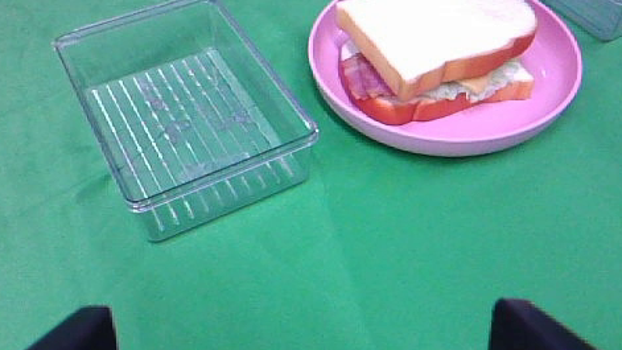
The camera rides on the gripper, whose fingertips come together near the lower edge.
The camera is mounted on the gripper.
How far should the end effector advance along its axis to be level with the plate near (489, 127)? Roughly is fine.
37 centimeters.
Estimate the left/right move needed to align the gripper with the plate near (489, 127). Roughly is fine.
It's 15 centimeters right.
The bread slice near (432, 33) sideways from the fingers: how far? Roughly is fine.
10 centimeters right or so.
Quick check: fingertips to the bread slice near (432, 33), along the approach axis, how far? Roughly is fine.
Around 39 centimeters to go.
